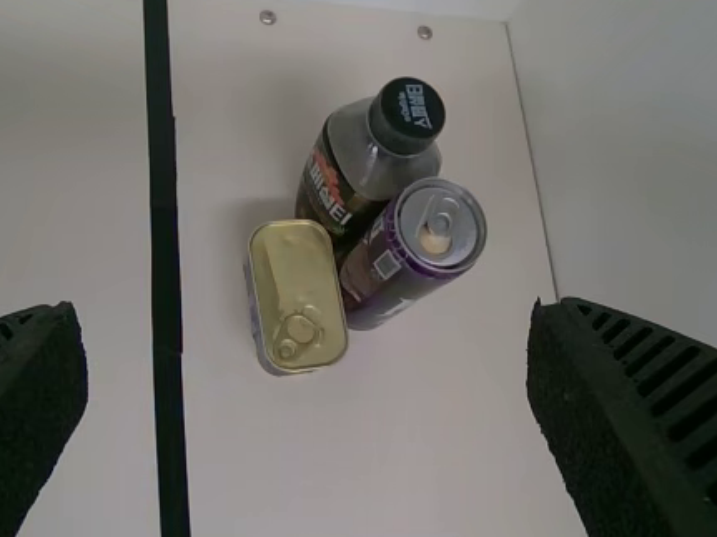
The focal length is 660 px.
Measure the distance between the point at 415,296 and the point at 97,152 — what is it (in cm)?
25.3

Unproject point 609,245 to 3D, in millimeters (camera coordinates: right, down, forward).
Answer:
(189, -17, 493)

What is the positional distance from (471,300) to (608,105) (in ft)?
0.586

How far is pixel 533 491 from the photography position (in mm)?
487

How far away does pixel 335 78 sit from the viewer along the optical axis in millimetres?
542

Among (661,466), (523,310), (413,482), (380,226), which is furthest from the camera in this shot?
(523,310)

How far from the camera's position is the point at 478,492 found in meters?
0.474

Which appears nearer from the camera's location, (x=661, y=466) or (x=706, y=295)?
(x=661, y=466)

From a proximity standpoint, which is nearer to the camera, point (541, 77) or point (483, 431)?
point (483, 431)

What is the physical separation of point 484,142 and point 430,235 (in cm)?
24.6

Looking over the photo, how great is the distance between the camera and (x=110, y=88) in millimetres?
481

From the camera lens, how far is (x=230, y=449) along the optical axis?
431mm

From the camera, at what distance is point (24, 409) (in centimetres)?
8.4

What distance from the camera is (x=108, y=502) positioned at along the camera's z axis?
40.0 centimetres

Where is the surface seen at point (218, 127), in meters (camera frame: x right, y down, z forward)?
(-0.106, -0.107, 0.498)

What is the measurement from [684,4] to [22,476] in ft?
1.522

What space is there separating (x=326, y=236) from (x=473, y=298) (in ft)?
0.472

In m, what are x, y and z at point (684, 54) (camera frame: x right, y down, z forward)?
(0.210, -0.138, 0.421)

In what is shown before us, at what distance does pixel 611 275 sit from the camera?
491mm

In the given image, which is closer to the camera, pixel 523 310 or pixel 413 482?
pixel 413 482

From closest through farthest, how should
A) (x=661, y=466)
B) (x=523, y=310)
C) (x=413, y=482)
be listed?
(x=661, y=466), (x=413, y=482), (x=523, y=310)

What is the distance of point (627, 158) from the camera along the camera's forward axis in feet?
1.549

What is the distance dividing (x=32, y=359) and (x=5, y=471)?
0.050 ft
